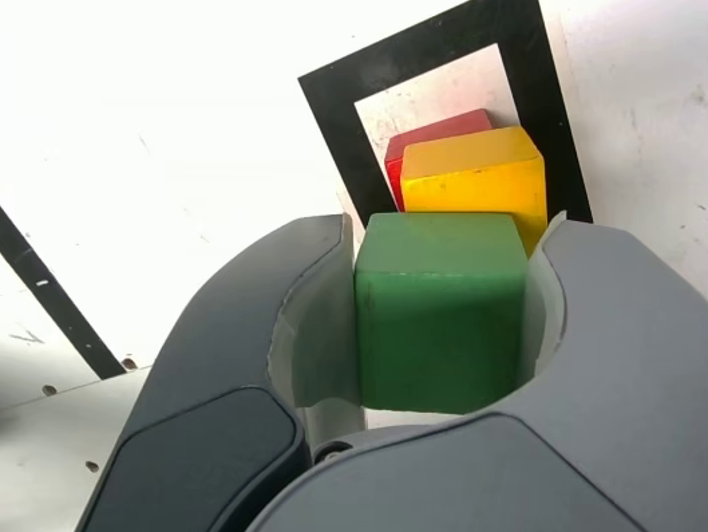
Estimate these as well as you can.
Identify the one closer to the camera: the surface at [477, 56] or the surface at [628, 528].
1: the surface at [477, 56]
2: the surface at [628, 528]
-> 2
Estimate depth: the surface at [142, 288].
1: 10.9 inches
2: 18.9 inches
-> 1
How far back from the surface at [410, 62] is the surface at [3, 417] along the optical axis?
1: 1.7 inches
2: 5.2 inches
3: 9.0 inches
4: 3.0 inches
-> 2
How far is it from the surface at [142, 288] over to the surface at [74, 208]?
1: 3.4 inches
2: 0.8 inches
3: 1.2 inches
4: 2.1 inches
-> 4
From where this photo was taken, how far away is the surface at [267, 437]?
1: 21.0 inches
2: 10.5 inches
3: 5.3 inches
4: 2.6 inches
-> 4
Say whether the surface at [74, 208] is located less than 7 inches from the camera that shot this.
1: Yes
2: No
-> 2
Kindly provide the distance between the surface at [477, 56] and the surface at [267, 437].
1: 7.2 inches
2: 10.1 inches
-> 1
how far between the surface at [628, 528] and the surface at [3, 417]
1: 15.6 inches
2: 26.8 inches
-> 1
